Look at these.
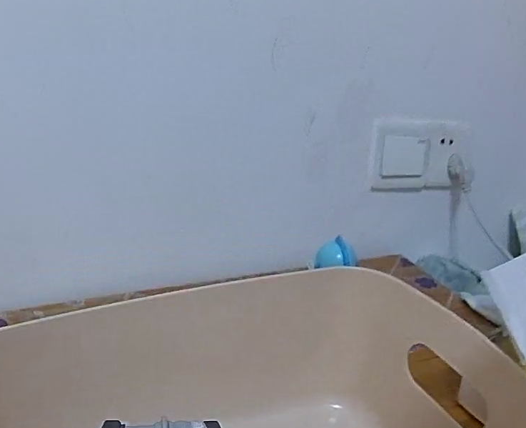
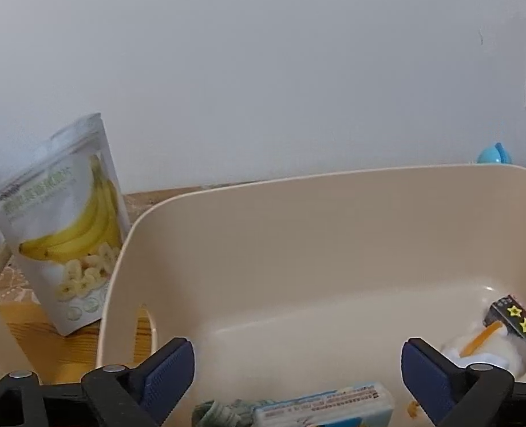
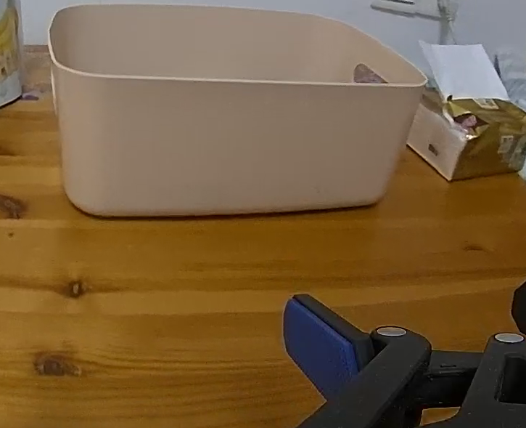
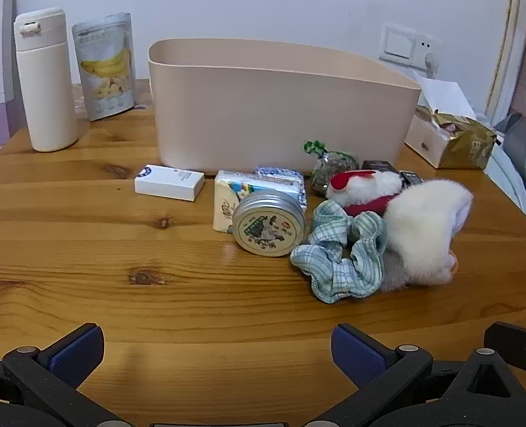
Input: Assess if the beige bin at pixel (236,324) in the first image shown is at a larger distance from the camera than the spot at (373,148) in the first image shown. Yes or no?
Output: no
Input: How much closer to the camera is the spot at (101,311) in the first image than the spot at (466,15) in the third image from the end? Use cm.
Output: 14.9 centimeters
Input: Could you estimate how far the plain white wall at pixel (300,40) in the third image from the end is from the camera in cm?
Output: 46.0 centimeters
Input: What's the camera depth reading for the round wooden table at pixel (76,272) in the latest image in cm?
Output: 23.3 centimeters
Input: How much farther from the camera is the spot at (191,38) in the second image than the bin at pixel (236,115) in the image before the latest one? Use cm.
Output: 9.7 centimeters
